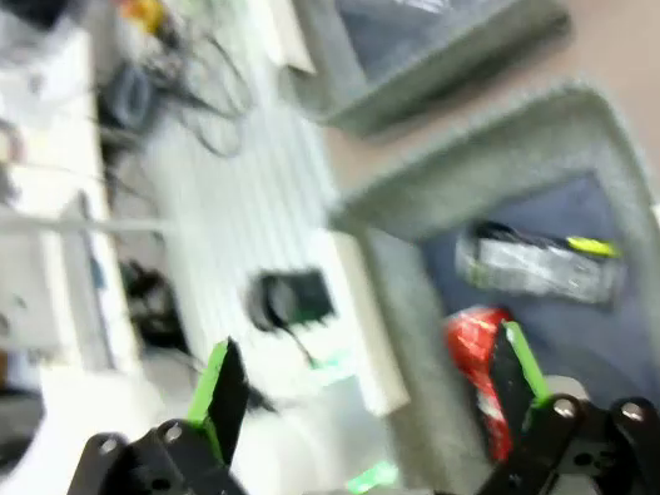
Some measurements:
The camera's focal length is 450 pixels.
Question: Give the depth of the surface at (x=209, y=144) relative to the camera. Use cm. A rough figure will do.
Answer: 77 centimeters

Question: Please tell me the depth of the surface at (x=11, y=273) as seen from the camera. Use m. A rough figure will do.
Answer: 0.89 meters

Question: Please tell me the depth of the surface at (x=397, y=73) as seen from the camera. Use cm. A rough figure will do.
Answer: 30 centimeters

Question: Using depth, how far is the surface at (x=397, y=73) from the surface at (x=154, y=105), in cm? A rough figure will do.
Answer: 69 centimeters

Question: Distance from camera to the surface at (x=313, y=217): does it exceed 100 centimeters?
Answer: No

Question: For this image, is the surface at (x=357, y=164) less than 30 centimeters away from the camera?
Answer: No

